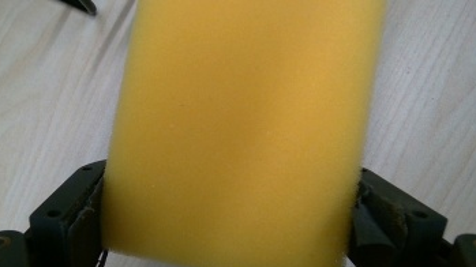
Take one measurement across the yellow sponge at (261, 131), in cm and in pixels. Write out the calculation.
Physical size ≈ 6.6 cm
Edges: (119, 107), (360, 148)
Size in the image = √((360 − 119)² + (148 − 107)²) = 244 px
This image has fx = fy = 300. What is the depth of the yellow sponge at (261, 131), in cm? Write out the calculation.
Depth = focal length × physical size ÷ size in the image = 300 × 6.6 ÷ 244 = 8.1 cm
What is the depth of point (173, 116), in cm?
7.9
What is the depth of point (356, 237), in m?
0.076
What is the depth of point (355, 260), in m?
0.079
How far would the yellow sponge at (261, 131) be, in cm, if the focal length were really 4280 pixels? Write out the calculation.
Depth = focal length × physical size ÷ size in the image = 4280 × 6.6 ÷ 244 = 115.8 cm
